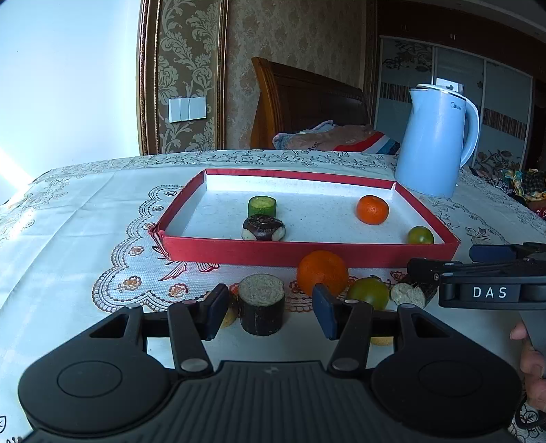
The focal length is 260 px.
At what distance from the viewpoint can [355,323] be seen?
0.081 m

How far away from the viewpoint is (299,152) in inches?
26.02

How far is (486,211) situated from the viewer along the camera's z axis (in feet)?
1.389

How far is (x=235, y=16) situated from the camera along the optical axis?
91.9cm

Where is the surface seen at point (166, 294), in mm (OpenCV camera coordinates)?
(-90, 62, 200)

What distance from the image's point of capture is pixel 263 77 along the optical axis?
1132 millimetres

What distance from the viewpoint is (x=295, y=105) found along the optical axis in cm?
136.0

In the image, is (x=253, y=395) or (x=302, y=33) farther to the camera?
(x=302, y=33)

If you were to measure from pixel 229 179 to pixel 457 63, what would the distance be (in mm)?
3879

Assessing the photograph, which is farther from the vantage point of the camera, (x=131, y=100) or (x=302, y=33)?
(x=302, y=33)

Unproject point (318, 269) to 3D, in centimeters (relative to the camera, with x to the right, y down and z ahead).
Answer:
(3.6, 3.8, 19.9)

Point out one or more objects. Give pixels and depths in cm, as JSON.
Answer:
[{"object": "upright dark cylinder", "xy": [261, 308], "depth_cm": 15.3}, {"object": "red tray", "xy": [273, 251], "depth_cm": 22.7}, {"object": "light blue kettle", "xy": [435, 143], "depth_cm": 43.2}, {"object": "green citrus", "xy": [368, 292], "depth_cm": 18.2}]

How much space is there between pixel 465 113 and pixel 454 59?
3.490 meters

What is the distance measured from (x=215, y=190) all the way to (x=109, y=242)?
0.606 feet

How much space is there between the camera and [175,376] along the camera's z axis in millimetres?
55

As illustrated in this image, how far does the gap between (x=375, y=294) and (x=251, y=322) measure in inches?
3.73

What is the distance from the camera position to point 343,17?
5.697 feet

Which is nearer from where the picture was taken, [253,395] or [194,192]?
[253,395]
